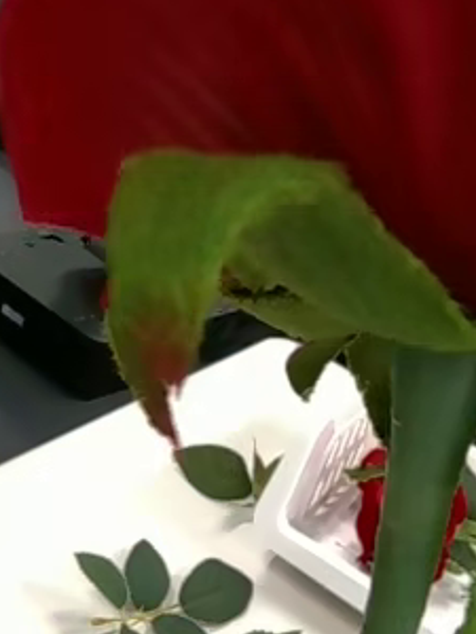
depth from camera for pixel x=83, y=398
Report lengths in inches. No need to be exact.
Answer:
From the viewpoint of this photo, pixel x=83, y=398 is 85in away.
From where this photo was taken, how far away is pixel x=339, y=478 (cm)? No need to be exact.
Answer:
From the viewpoint of this photo, pixel x=339, y=478 is 71cm away.
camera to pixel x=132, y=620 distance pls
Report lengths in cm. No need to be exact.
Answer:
The camera sees pixel x=132, y=620 at a depth of 52cm.
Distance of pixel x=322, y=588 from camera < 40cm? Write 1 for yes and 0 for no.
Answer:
0
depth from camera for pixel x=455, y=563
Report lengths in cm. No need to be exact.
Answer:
Pixel x=455, y=563 is at a depth of 67cm.
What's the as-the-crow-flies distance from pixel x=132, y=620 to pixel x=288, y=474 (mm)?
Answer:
The estimated distance from pixel x=288, y=474 to pixel x=132, y=620 is 158mm.
